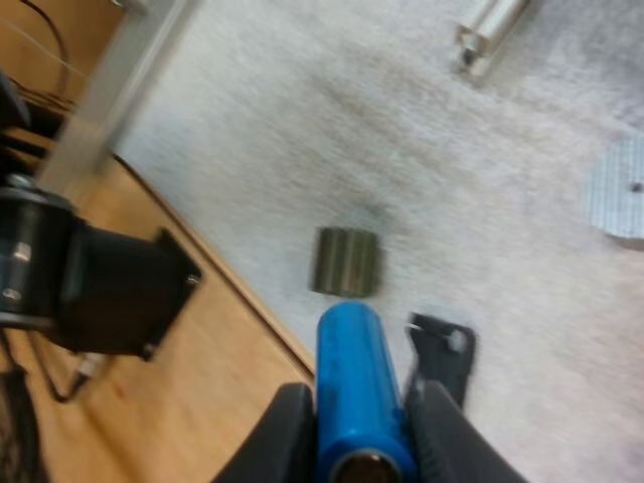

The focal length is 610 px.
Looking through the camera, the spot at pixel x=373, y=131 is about 425 mm away.
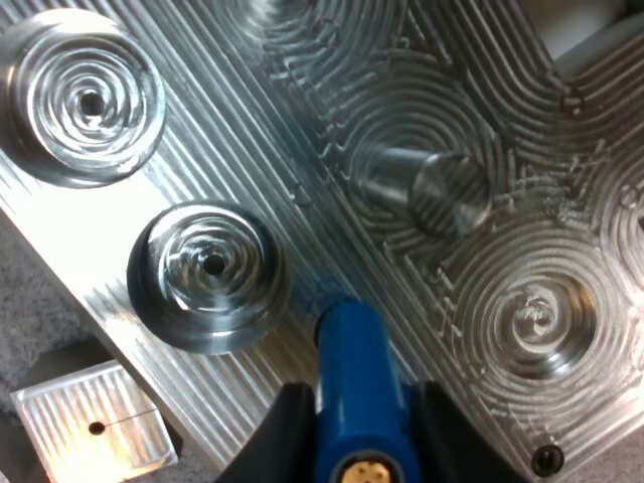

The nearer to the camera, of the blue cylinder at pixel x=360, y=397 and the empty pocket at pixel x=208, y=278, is the blue cylinder.
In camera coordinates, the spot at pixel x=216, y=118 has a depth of 149 mm.
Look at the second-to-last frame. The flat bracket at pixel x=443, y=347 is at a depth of 348 mm.
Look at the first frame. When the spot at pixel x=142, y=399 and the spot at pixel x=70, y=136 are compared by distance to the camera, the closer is the spot at pixel x=142, y=399.
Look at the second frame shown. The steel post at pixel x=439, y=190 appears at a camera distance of 116 mm.
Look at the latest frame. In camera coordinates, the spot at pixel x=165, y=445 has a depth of 195 mm.
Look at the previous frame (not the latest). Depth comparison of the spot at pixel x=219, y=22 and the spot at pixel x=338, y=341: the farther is the spot at pixel x=219, y=22.
